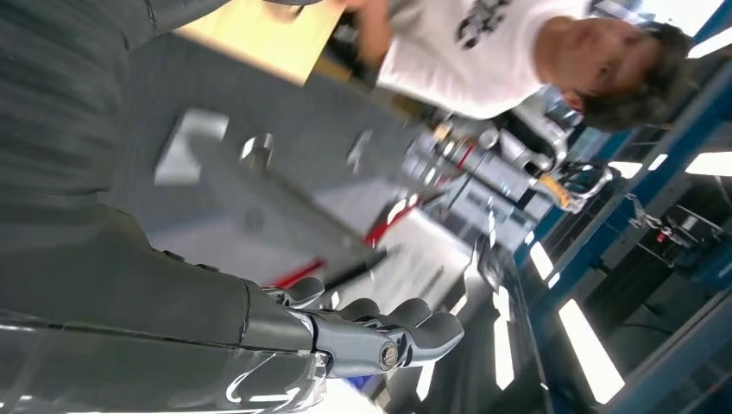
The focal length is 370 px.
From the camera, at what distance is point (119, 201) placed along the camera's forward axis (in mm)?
1813

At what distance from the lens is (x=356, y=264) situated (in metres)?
1.586

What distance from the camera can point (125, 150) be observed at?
1.660m
